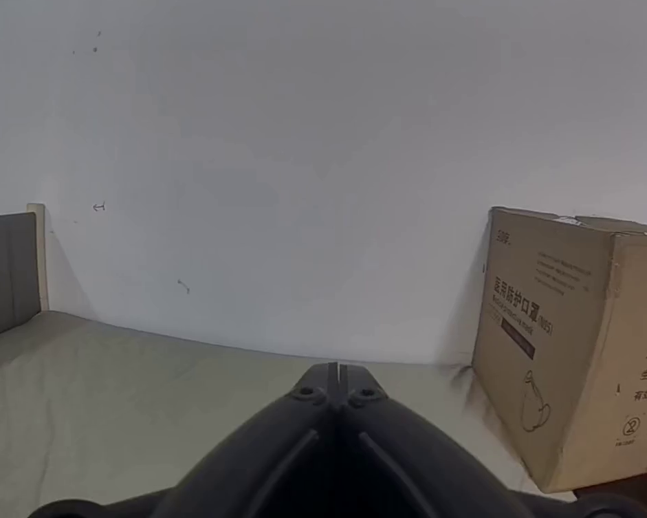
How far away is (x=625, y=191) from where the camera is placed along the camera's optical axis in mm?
1049

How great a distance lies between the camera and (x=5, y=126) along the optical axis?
115.3cm

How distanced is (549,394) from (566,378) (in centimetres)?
7.1

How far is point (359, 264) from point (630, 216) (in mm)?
951

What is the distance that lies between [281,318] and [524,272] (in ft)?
2.326

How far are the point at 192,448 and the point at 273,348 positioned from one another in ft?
1.777

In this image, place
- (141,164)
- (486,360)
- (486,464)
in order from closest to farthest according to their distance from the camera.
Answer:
(486,464) < (486,360) < (141,164)

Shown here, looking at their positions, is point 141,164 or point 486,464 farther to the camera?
point 141,164

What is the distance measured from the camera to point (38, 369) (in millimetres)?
838

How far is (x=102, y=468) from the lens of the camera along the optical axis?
57.5 centimetres

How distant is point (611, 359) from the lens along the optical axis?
1.719 ft

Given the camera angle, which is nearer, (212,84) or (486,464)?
(486,464)

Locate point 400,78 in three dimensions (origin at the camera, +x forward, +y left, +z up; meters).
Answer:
(1.041, -0.225, 0.523)

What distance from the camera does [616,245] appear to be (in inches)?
19.41

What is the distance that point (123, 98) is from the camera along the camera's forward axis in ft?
3.632

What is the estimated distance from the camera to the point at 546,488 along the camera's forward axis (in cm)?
58.6

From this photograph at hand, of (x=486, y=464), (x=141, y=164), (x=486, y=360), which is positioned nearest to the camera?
(x=486, y=464)

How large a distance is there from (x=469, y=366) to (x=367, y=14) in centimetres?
113.1

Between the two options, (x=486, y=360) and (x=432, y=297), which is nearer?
(x=486, y=360)

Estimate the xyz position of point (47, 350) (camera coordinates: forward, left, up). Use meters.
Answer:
(0.945, 0.793, -0.290)

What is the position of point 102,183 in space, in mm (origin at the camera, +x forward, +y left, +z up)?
(1165, 743, 233)

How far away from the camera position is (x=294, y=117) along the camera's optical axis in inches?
42.75

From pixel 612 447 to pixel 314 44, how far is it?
124.9 cm
